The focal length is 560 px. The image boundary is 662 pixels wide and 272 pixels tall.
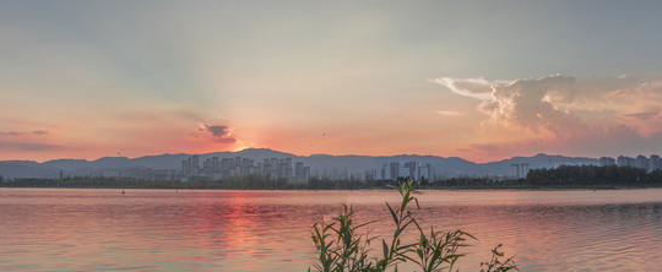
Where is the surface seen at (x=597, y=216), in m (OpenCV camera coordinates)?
(22.69, 6.83, 45.23)

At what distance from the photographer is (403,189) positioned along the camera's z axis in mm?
5048

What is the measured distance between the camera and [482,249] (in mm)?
23986

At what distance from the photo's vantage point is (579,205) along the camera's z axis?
68428mm

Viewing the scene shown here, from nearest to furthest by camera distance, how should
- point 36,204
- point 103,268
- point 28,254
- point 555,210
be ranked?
point 103,268
point 28,254
point 555,210
point 36,204

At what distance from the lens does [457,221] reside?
139 feet

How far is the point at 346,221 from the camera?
508cm

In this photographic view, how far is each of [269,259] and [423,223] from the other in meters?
19.1

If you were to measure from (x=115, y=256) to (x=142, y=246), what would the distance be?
3.47 meters

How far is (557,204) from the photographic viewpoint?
73437mm

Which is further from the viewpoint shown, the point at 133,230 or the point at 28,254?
the point at 133,230

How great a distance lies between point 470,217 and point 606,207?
2310 centimetres

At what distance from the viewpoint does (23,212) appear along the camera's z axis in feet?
184

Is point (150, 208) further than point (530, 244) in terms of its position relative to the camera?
Yes

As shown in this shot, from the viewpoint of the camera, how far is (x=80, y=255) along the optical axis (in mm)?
23810

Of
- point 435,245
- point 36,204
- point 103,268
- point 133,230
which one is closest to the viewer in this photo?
point 435,245

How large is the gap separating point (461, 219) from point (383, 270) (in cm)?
4062

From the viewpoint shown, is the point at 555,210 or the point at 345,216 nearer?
the point at 345,216

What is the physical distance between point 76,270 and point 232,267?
17.2ft

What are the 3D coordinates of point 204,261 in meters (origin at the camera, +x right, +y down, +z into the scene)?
(-4.87, 4.91, 21.89)

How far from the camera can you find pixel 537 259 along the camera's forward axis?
20.9 metres

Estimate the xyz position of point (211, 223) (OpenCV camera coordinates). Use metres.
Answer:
(-8.84, 6.63, 42.34)

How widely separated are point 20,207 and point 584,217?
199ft
